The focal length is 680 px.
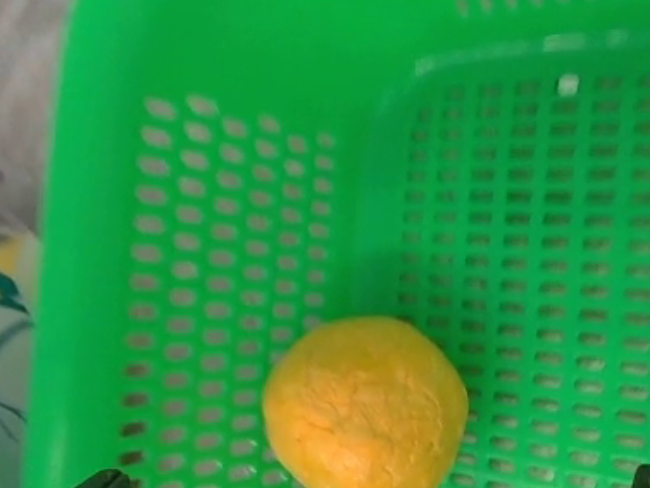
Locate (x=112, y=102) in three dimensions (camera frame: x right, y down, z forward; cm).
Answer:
(-5.0, -3.3, 16.3)

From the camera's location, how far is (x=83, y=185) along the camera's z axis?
0.161m

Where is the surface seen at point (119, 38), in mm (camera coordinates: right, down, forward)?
(-48, -48, 162)

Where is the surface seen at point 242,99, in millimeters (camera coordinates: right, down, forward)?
(-22, -39, 187)

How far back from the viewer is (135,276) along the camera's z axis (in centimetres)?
16.9

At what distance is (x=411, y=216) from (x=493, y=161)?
0.103ft

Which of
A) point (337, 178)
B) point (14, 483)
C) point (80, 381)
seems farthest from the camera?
point (337, 178)

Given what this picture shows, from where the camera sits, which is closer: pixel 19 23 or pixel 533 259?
pixel 533 259

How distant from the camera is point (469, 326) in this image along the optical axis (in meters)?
0.205

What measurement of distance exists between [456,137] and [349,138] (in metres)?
0.034

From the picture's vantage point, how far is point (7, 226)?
275 millimetres

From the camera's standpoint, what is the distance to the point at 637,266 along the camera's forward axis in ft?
0.593

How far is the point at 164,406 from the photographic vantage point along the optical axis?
0.579 feet

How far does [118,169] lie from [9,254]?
120mm

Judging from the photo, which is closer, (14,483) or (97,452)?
(97,452)

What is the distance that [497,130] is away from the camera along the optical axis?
204 millimetres

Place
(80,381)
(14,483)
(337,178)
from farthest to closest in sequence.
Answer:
(337,178) > (14,483) > (80,381)

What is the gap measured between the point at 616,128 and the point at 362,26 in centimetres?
7.7

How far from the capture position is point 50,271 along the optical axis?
161 millimetres

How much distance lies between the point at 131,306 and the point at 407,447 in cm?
7.7

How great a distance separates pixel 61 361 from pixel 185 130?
0.064 metres

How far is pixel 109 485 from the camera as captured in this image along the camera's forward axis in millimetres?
88
